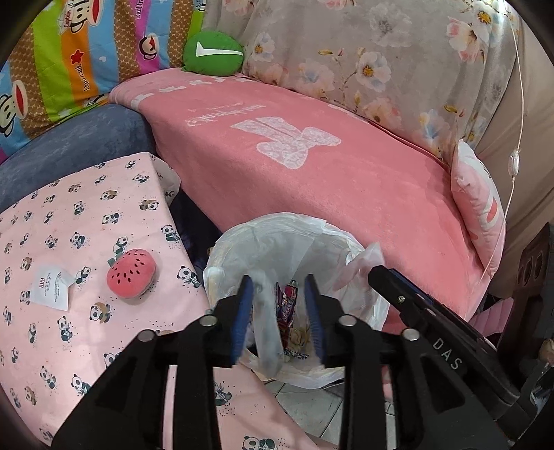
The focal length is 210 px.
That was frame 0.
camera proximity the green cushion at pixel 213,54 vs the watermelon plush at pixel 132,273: the watermelon plush
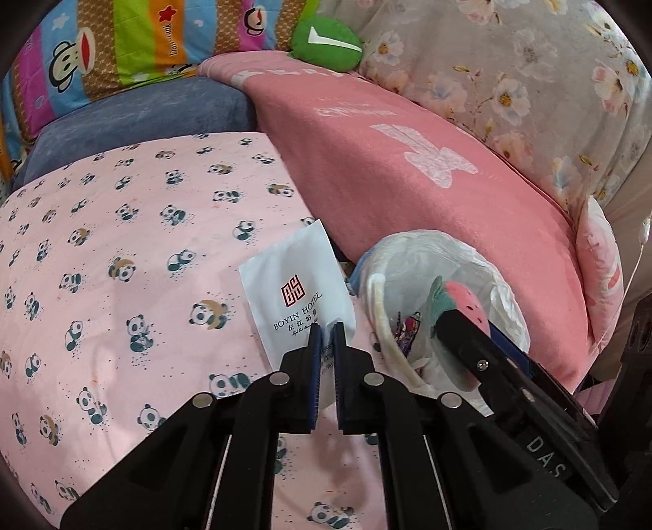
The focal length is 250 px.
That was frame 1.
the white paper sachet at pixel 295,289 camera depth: 14.7 centimeters
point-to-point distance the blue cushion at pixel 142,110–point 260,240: 61.1 centimeters
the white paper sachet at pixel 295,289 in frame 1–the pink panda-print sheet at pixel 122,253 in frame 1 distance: 21.7 centimeters
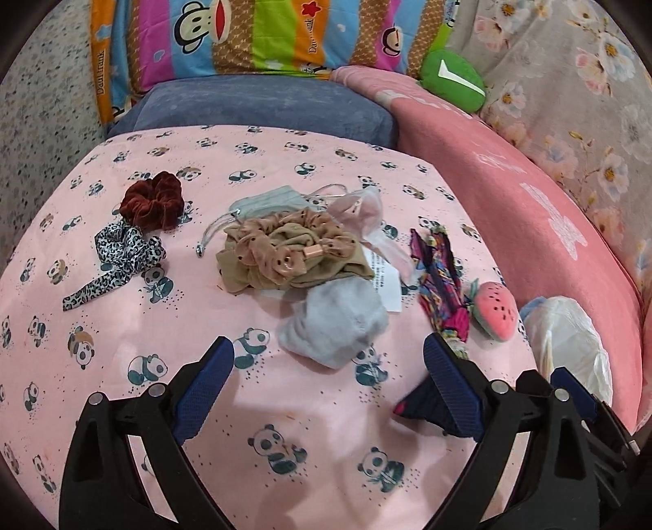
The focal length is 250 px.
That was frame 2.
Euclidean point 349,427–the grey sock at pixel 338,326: 7.4 centimeters
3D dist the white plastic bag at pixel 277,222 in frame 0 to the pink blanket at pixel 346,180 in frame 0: 19.4 centimeters
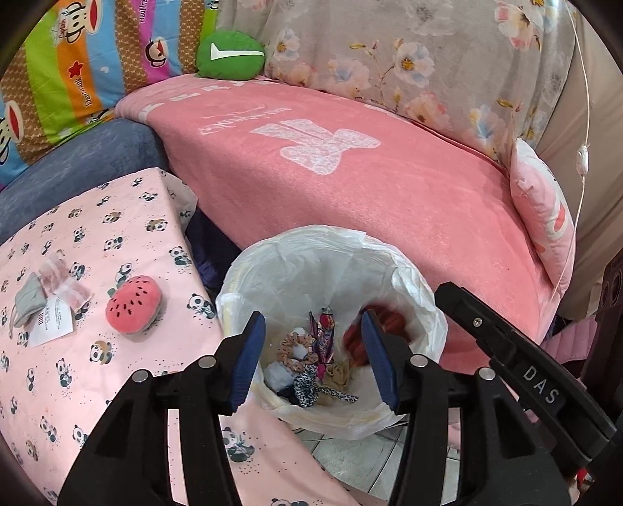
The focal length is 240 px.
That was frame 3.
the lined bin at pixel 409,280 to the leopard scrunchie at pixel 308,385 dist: 24.3 centimeters
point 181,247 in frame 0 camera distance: 29.1 centimeters
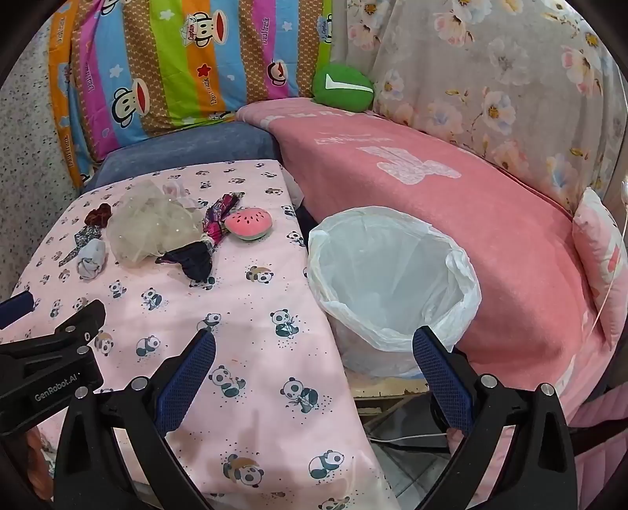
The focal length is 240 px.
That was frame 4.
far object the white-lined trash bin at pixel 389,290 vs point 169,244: the white-lined trash bin at pixel 389,290
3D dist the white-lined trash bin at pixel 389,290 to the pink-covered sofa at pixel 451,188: 28.7 centimeters
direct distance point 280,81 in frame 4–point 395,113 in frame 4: 63.4 centimeters
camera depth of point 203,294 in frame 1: 21.4 centimeters
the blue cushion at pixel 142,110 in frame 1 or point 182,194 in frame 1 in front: point 182,194 in frame 1
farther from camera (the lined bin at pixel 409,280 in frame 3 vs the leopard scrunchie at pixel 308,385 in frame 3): the leopard scrunchie
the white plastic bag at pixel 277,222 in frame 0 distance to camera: 34.5 centimeters
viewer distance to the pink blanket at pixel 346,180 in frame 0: 43.3 centimeters
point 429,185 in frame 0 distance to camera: 52.8 centimeters
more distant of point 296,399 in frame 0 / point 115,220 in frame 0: point 296,399 in frame 0
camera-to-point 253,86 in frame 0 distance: 83.2 centimeters
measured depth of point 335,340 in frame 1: 10.6 centimeters
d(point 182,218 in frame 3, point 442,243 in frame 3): 58.3 centimeters
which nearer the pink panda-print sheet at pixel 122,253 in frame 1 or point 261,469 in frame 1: point 261,469 in frame 1
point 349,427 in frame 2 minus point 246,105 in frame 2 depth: -32.3 centimeters
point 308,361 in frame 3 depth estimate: 40.5 centimeters
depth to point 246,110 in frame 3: 56.0 centimeters
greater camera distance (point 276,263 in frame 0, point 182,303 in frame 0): point 276,263 in frame 0
